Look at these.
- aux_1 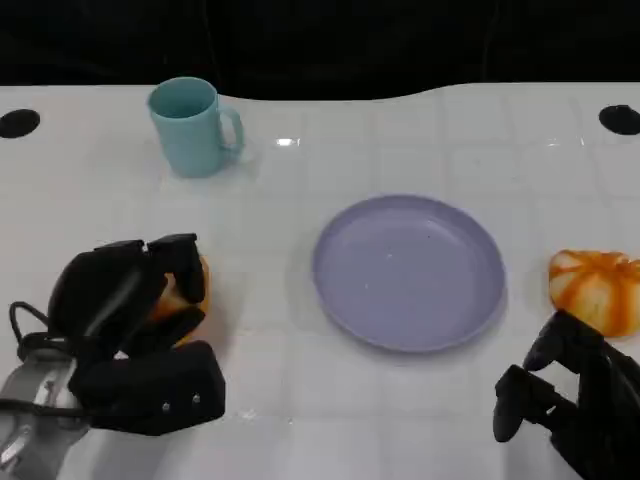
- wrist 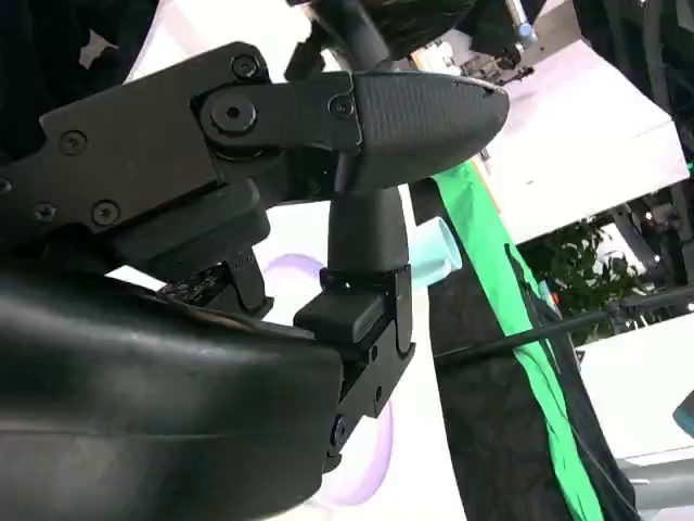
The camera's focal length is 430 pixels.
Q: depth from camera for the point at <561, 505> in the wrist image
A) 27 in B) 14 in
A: A
